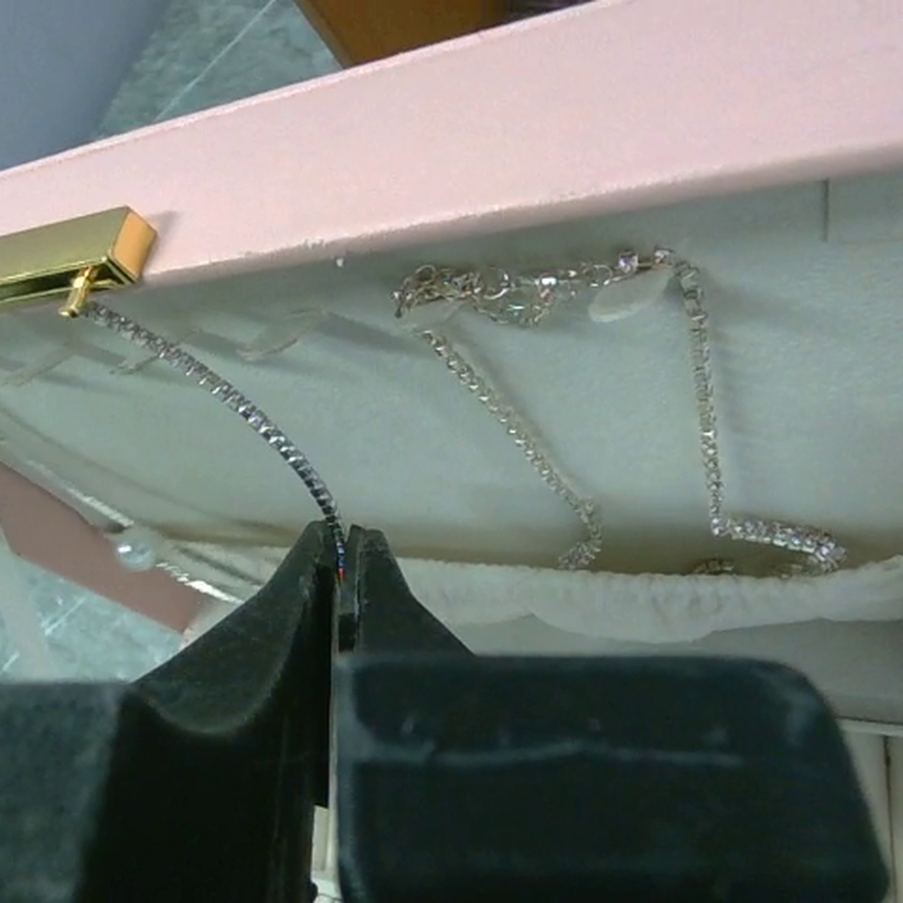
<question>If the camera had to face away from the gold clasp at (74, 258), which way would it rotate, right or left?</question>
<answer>right</answer>
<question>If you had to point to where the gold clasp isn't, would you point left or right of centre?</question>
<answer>right</answer>
